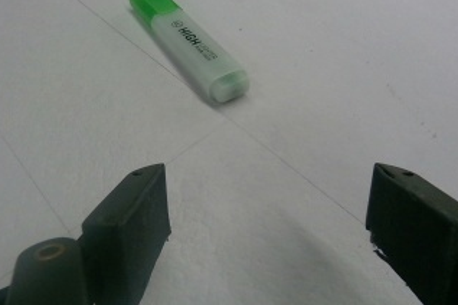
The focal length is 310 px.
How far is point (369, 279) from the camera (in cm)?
12.6
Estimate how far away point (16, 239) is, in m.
0.131
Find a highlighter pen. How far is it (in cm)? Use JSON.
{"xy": [209, 66], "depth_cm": 17.1}
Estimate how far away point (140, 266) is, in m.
0.074
